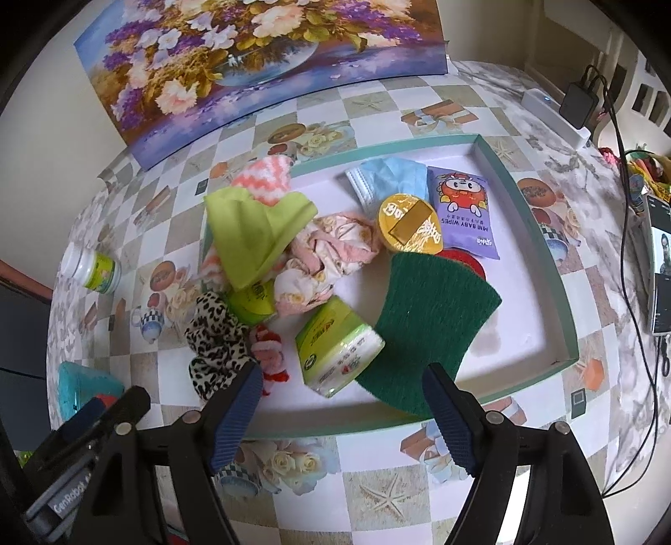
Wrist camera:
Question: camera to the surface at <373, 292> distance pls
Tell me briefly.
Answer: 20.4 centimeters.

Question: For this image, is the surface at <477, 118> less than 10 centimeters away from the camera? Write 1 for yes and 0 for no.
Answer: 0

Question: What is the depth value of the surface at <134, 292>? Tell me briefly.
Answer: It's 27.5 centimeters away.

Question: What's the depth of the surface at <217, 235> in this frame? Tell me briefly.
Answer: About 18.8 centimeters.

